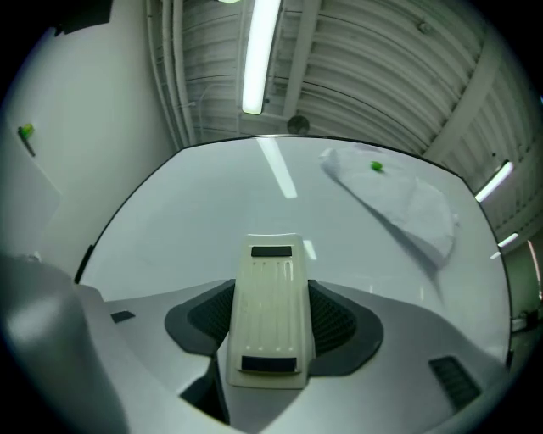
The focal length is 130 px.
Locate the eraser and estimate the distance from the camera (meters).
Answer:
(272, 314), 0.074 meters

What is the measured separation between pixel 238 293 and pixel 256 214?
123mm

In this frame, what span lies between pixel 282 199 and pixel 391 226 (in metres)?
0.17

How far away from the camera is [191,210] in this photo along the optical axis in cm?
21.9

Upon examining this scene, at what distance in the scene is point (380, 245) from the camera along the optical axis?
0.13 meters

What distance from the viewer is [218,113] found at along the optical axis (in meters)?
1.40

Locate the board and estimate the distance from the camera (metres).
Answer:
[195,220], 0.201 metres

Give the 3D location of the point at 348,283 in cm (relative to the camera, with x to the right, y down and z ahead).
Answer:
(8.1, 7.1, 11.5)

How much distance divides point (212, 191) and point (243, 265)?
0.655ft

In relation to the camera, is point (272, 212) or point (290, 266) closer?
point (290, 266)

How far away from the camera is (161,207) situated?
9.70 inches

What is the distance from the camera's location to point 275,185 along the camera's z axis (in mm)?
228

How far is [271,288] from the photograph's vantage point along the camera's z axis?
8.5 centimetres

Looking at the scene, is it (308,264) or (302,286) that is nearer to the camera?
(302,286)

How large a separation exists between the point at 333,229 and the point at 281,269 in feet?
0.33

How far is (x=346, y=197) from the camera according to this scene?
18.7 centimetres

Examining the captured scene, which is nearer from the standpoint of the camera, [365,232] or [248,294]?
[248,294]

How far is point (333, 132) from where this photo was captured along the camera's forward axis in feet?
4.13

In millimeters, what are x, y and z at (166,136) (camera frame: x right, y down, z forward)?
(-1620, -1242, 1458)
